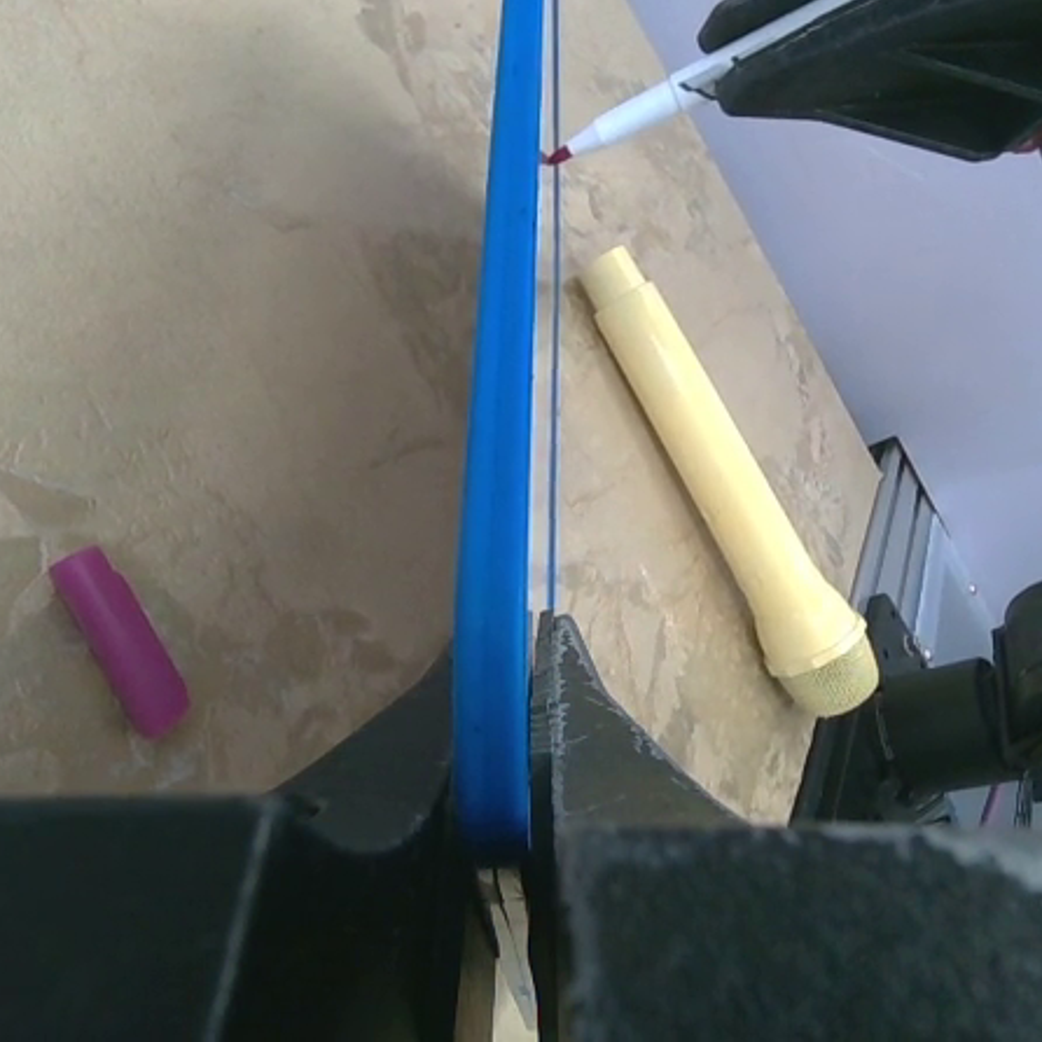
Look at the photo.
Which horizontal direction must the purple marker cap near (136, 667) itself travel to be centred in the picture?
right

To reach the purple marker cap near (136, 667), which way would the white marker near (688, 85) need to slide across the image, right or left?
left

Down or up in the picture: which way must the white marker near (688, 85) go to end up at the purple marker cap near (136, 667)?
down

